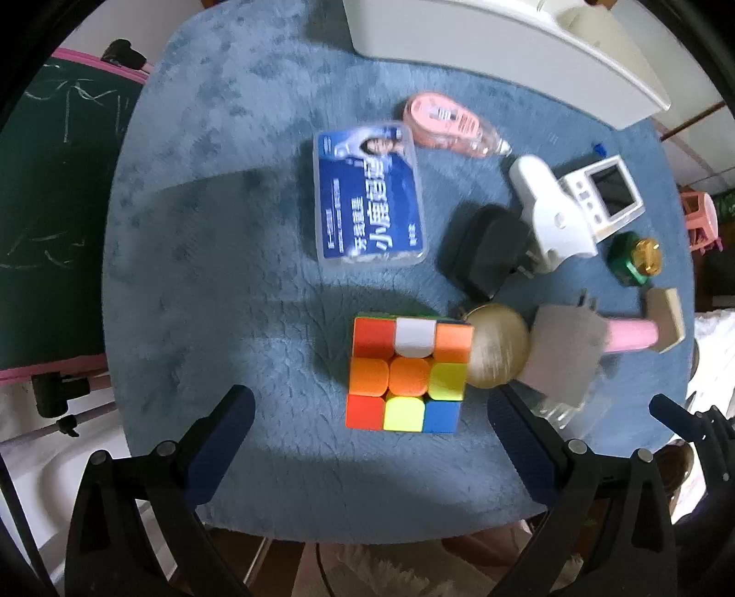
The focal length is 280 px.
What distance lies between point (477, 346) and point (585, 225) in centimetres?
11.9

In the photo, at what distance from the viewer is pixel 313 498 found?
0.174 m

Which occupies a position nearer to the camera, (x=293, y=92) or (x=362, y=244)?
(x=362, y=244)

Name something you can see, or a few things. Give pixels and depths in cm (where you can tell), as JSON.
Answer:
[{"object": "puzzle cube", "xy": [407, 374], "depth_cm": 12.0}, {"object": "blue printed card", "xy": [370, 197], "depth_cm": 13.8}, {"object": "pink tape dispenser", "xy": [443, 120], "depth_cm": 15.3}, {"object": "dull gold ball", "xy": [496, 351], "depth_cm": 15.2}, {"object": "black adapter", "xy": [486, 256], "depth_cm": 14.8}, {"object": "dark screen", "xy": [606, 193]}]

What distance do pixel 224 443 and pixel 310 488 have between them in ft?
0.422

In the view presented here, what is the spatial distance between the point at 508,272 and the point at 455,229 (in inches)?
1.75

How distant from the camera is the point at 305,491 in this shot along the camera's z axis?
17.4cm

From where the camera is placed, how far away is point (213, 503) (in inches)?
6.93

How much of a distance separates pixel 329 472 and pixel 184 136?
29.4cm

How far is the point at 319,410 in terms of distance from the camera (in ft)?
0.569

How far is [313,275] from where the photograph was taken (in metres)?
0.172

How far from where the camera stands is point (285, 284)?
0.173 meters

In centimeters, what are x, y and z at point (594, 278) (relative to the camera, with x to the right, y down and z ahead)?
(17.5, -2.3, 16.7)

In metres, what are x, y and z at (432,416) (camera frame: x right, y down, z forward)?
(0.029, 0.050, 0.120)

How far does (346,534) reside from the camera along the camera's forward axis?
0.571 feet

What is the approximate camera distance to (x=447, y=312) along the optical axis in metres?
0.171
